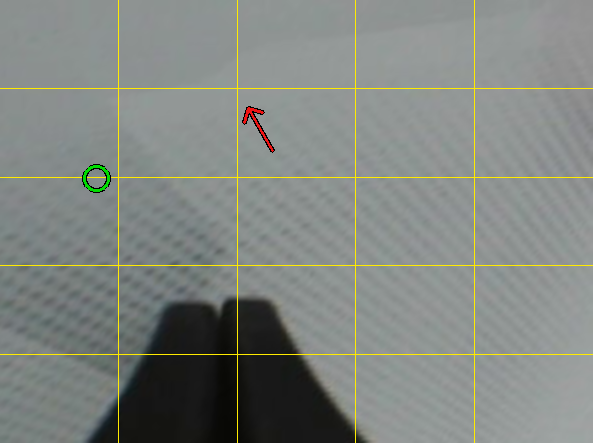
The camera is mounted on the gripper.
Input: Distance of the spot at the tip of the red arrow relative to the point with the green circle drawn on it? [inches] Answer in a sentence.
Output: The direct distance between the point with the green circle drawn on it and the spot at the tip of the red arrow works out to 0.8 inches.
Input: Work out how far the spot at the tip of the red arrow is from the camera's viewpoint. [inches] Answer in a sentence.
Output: From the viewpoint of this photo, the spot at the tip of the red arrow is 4.5 inches away.
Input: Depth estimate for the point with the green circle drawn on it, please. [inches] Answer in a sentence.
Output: By my estimate, the point with the green circle drawn on it is 4.2 inches from the camera.
